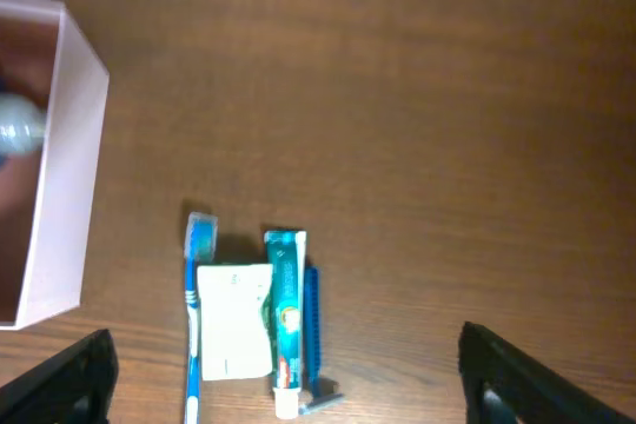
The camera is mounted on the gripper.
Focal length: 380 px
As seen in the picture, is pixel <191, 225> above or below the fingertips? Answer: above
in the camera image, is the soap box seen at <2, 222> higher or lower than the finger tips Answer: higher
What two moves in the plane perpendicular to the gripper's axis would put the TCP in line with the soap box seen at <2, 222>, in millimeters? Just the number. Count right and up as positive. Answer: -213, -60
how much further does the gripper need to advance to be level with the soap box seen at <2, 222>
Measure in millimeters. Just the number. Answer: 192
